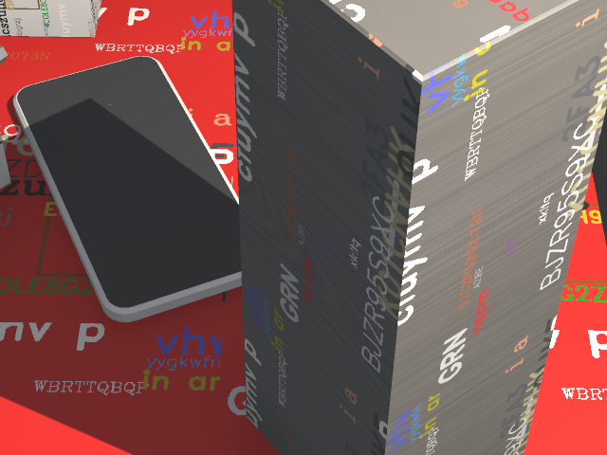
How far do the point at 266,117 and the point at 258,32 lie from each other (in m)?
0.028

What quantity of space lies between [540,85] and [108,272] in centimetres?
24.9

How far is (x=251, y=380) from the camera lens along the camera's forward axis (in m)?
0.475

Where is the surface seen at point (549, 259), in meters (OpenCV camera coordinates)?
(0.073, 0.009, 0.399)

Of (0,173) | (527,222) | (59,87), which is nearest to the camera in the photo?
(527,222)

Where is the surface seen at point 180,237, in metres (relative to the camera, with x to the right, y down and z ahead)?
(-0.050, 0.004, 0.547)

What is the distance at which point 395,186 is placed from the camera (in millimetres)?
330

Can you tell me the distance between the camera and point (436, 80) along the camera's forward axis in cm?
30.2

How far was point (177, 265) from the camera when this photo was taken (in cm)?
53.7

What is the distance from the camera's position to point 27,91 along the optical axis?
1.993 feet

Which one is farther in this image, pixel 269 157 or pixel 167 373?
pixel 167 373

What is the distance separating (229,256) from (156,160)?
6.5cm

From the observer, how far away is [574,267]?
550 mm

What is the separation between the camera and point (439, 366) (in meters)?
0.396

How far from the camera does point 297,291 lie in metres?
0.407

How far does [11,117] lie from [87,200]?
0.243ft

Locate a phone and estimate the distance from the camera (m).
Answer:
(135, 186), 0.567 m

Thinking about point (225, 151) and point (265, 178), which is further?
point (225, 151)
